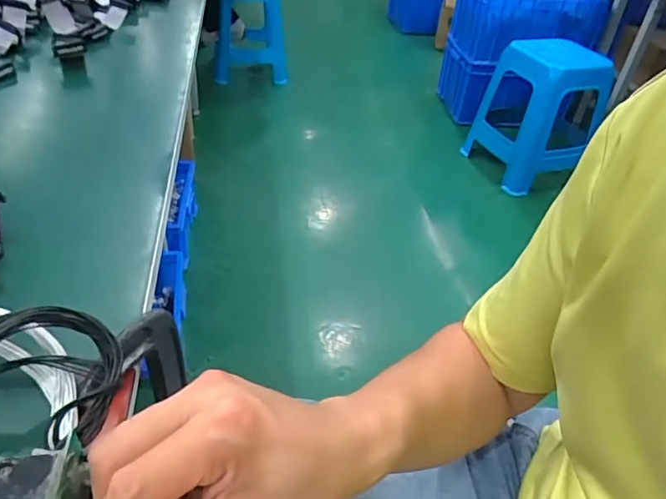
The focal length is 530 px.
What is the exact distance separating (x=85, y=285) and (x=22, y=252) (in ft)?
0.225

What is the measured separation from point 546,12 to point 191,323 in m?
1.766

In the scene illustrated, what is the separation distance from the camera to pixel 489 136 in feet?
6.674

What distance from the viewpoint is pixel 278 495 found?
22.8 cm

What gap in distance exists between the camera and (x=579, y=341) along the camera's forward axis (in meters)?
0.300

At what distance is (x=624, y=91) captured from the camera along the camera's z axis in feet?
6.671

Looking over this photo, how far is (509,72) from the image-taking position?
1912mm

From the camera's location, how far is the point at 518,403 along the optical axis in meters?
0.448

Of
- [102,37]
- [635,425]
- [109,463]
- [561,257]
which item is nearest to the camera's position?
[109,463]

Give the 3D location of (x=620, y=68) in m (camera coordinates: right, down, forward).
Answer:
(1.105, -0.695, 2.038)

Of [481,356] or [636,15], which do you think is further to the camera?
[636,15]

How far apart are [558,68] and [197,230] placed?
4.136ft

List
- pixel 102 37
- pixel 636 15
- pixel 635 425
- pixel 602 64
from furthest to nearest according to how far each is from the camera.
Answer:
1. pixel 636 15
2. pixel 602 64
3. pixel 102 37
4. pixel 635 425

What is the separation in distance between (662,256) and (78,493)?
0.950ft

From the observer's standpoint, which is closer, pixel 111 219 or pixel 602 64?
pixel 111 219

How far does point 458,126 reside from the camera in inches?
93.71

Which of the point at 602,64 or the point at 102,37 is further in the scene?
the point at 602,64

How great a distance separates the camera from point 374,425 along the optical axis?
284mm

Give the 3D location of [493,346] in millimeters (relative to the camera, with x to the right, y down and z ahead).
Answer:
(120, 73, 398)

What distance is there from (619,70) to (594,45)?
0.513 feet

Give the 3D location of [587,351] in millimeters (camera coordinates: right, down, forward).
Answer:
(141, 57, 293)

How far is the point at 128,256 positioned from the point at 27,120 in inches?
11.03

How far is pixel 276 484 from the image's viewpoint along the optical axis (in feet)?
0.742
